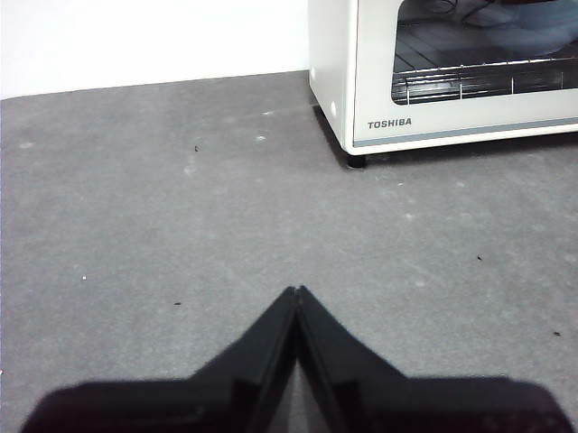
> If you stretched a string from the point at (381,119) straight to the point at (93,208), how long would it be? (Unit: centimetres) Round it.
Around 27 centimetres, point to point.
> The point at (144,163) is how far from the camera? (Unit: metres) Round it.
I'd estimate 0.44 metres.
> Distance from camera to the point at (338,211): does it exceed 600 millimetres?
No
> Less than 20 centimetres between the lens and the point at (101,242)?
No
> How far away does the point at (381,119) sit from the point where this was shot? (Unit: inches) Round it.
It's about 15 inches away.
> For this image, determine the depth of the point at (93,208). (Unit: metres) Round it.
0.37 metres.
